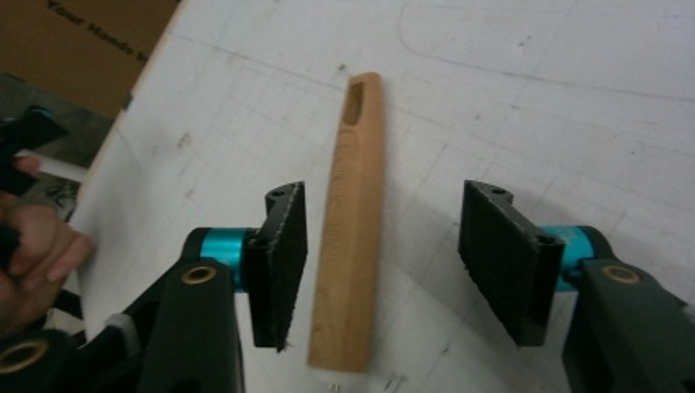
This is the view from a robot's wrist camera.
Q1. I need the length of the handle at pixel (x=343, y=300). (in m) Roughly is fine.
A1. 0.12 m or so.

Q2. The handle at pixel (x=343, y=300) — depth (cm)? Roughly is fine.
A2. Close to 12 cm.

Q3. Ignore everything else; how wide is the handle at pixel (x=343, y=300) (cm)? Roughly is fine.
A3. Around 2 cm, I'd say.

